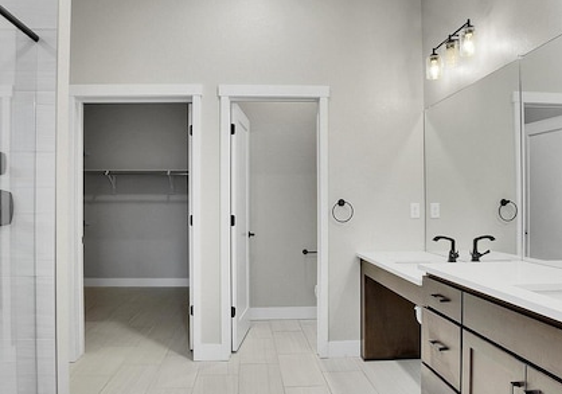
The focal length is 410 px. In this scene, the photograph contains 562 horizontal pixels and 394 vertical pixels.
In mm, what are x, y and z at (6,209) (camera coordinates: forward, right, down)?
(1645, -1115, 51)

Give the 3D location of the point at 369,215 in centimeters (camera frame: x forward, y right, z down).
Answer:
(324, 68, 15)

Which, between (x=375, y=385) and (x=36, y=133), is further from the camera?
(x=375, y=385)

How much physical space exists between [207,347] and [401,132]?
2228 mm

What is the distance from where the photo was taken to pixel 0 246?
1.59 m

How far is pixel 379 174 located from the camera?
10.7ft

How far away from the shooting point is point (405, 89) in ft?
10.9

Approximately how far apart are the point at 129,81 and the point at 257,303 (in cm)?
234

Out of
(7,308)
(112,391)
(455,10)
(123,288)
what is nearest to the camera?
(7,308)

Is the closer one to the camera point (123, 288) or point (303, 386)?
point (303, 386)

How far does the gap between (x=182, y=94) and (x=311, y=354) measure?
2210mm

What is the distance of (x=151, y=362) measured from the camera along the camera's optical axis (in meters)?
2.94

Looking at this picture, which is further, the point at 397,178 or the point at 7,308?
the point at 397,178

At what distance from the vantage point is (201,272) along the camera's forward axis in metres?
3.10

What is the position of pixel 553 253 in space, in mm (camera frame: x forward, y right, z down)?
(1981, 1282, 271)

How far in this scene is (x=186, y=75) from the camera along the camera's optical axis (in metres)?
3.16

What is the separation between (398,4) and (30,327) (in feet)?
10.9

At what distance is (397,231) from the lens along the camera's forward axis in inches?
128

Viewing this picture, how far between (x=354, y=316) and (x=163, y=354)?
4.96 ft

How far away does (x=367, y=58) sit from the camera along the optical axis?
3307mm

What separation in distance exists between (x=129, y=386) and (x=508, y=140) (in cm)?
268

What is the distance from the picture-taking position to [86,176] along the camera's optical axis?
232 inches

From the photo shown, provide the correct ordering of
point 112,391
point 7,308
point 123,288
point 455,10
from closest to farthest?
1. point 7,308
2. point 112,391
3. point 455,10
4. point 123,288
